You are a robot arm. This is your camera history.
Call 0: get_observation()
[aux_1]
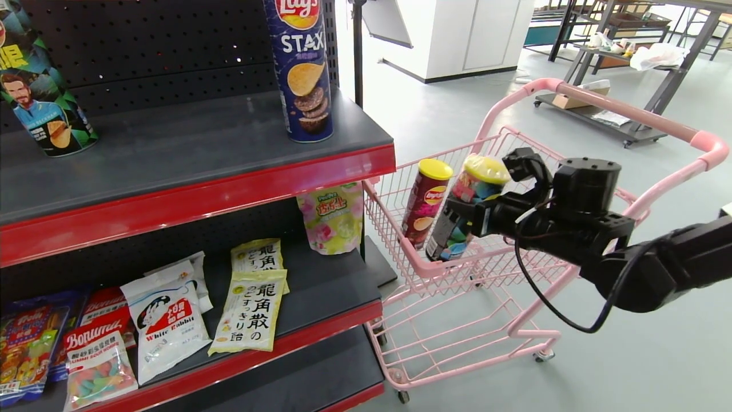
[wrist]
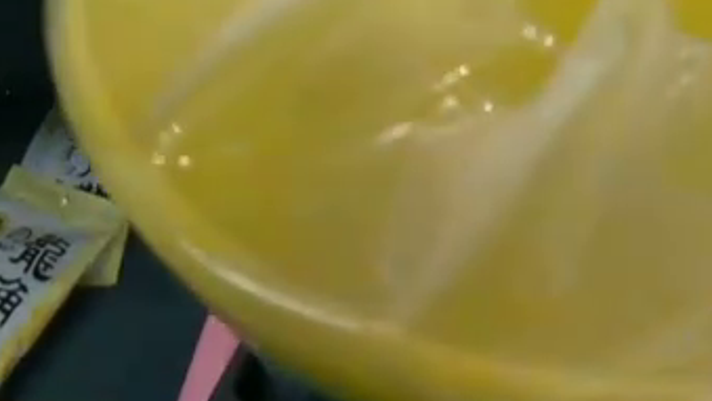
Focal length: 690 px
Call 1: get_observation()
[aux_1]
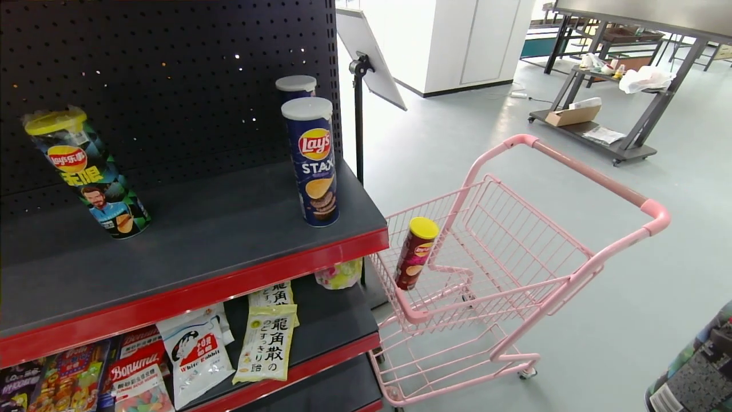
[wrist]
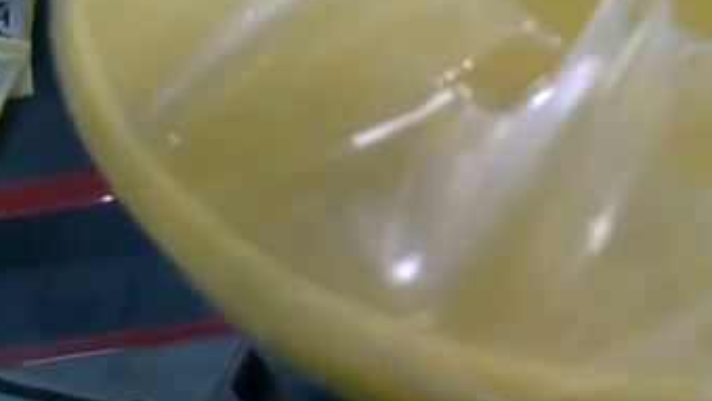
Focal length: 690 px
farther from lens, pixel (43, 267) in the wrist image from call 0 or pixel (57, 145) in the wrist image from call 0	Pixel (57, 145) in the wrist image from call 0
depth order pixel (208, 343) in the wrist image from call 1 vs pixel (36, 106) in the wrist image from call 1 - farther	Pixel (208, 343) in the wrist image from call 1
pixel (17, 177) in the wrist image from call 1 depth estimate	0.743 m
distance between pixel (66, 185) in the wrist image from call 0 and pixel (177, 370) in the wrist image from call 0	0.188 m
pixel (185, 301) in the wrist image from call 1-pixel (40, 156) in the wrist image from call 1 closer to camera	Pixel (40, 156) in the wrist image from call 1
